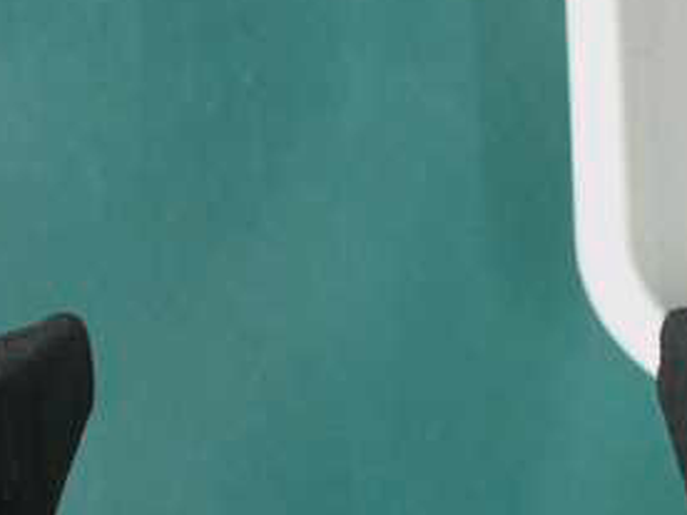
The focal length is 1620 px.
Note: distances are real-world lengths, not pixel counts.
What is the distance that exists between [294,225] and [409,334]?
0.03 meters

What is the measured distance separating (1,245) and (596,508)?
129 mm

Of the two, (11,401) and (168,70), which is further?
(168,70)

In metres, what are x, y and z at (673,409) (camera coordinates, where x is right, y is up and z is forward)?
(0.030, -0.014, 0.148)

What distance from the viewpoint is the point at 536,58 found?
350 mm

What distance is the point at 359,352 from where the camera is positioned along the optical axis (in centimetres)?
32.2

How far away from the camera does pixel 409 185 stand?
336 mm

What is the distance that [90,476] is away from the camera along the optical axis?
1.013ft

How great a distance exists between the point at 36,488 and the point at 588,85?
18.4cm

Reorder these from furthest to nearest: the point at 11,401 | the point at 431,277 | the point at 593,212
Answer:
the point at 431,277, the point at 593,212, the point at 11,401

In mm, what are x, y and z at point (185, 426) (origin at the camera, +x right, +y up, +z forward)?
(-31, -33, 314)

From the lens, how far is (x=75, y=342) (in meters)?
0.16

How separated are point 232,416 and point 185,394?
10 millimetres

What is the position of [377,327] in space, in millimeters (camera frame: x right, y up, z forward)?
(7, -14, 324)

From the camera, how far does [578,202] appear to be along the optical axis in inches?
11.84

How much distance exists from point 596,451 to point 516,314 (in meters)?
0.03

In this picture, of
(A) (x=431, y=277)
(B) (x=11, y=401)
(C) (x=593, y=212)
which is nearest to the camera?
(B) (x=11, y=401)

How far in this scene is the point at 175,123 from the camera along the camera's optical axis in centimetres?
33.9

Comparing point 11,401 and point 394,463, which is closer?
point 11,401

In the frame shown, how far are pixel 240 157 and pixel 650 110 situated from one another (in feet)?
0.29

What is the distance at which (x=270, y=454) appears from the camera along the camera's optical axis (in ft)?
1.03

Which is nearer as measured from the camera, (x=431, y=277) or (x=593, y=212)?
(x=593, y=212)

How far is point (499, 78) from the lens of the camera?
347 mm
